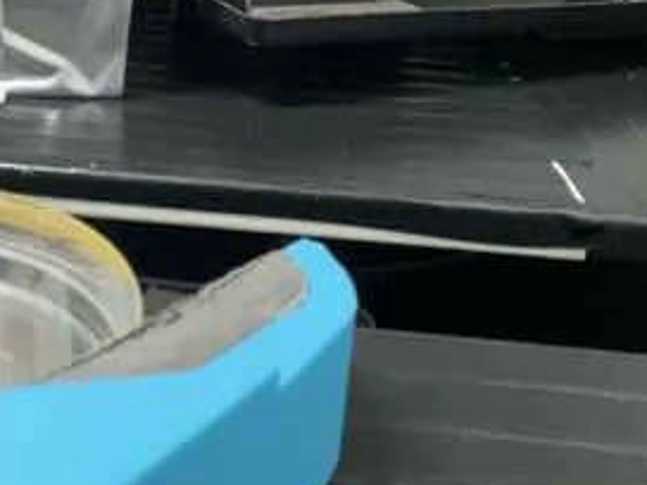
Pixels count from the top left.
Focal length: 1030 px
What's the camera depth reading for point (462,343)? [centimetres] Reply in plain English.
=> The estimated depth of point (462,343) from the camera is 20.9 cm.
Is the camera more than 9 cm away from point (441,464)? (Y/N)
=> Y
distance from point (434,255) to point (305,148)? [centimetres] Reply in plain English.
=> Taking depth into account, point (434,255) and point (305,148) are 4.8 cm apart.
